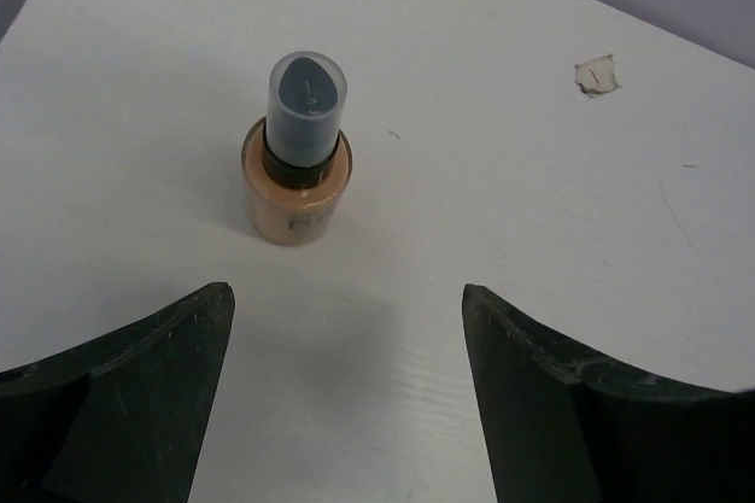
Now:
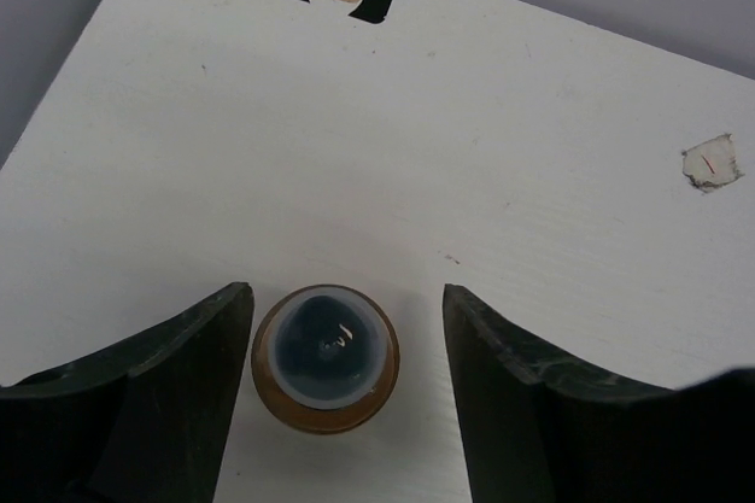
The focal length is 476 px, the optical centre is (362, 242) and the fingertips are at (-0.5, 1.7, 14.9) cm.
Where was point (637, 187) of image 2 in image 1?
[540, 90]
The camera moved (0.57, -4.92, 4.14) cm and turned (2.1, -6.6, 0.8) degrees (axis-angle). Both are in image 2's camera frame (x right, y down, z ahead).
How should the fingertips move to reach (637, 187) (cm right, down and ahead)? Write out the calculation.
In image 1: (540, 90)
Lens distortion: small
With the camera's turn undone = (540, 90) rotated by (-2.1, 6.6, -0.8) degrees = (601, 99)
Shift in y = 99 - 187 = -88 px
Pixels from centre = 99 - 242 = -143 px
Depth = (focal length × move down - pixels from centre × move ahead) / shift = (476 × (-4.92) - (-143) × 4.14) / (-88) = (-2341.92 - (-592.02)) / (-88) = -1749.9 / (-88) = 19.9 cm
Right of the camera = (x - centre x) × depth / focal length = (637 - 362) × 19.9 / 476 = 11.5 cm
Down from the camera = (y - centre y) × depth / focal length = (187 - 242) × 19.9 / 476 = -2.3 cm
From the fingertips = (right, down, depth) - fingertips = (11.5, -2.3, 19.9) - (-0.5, 1.7, 14.9) = (12.0, -4.0, 5.0) cm
Would closing now pinch that exact spot? no
